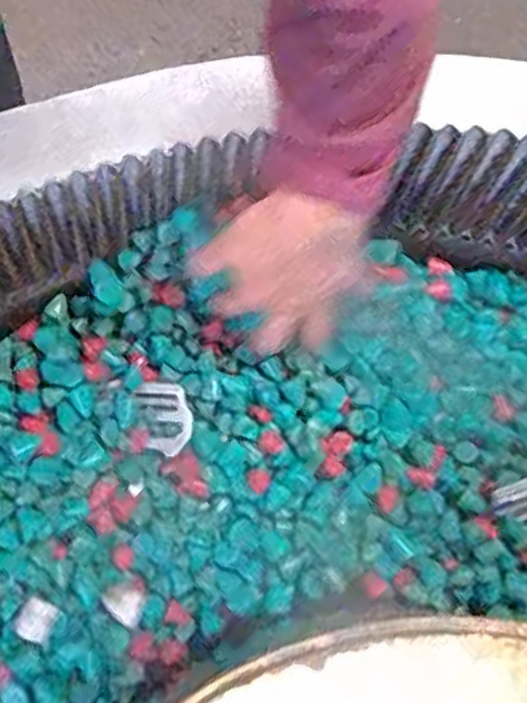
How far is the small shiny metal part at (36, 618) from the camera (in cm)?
49.9
